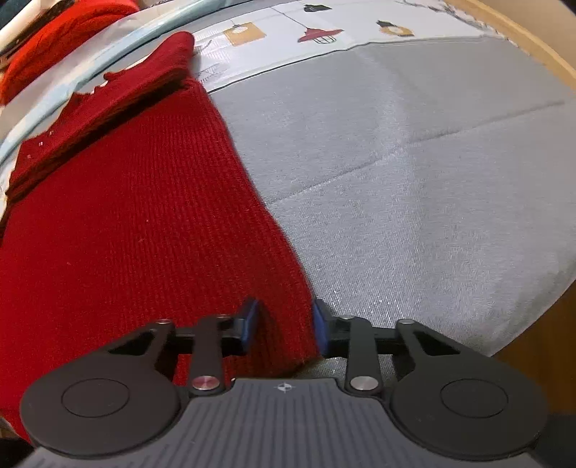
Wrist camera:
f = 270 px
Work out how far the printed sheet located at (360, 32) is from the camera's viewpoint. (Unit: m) 0.319 meters
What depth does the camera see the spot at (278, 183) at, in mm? 217 millimeters
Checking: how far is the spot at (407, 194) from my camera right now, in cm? 19.2 centimeters
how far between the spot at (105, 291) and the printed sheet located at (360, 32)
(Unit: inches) 18.7 inches
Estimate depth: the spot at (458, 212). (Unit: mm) 177 millimeters
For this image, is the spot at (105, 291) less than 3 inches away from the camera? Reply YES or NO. NO
